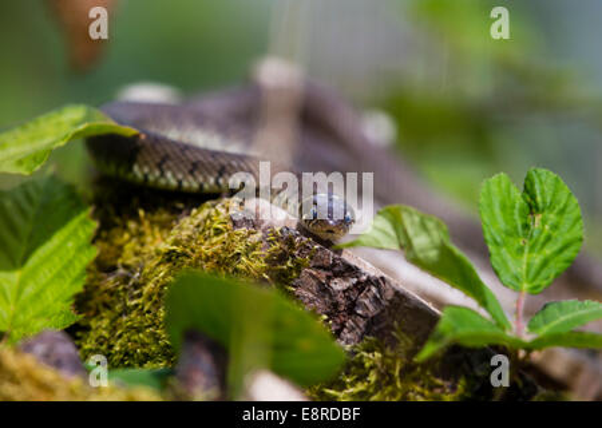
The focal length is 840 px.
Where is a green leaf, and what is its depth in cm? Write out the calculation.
Pixel: (252, 328)
Edges: (167, 293), (339, 365)
Apparent size = √((339 − 167)² + (365 − 293)²) = 186 px
True size ≈ 5.1 cm
Depth = focal length × true size ÷ apparent size = 840 × 5.1 ÷ 186 = 23.0 cm
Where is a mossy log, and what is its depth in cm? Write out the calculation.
Pixel: (276, 262)
Edges: (95, 242), (533, 387)
Apparent size = √((533 − 95)² + (387 − 242)²) = 461 px
True size ≈ 16.2 cm
Depth = focal length × true size ÷ apparent size = 840 × 16.2 ÷ 461 = 29.5 cm
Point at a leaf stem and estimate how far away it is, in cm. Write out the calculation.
Pixel: (519, 314)
Edges: (519, 337), (522, 290)
Apparent size = √((522 − 519)² + (337 − 290)²) = 47 px
True size ≈ 1.4 cm
Depth = focal length × true size ÷ apparent size = 840 × 1.4 ÷ 47 = 25.0 cm
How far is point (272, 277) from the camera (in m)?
0.290
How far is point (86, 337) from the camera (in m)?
0.311
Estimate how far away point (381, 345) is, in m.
0.280
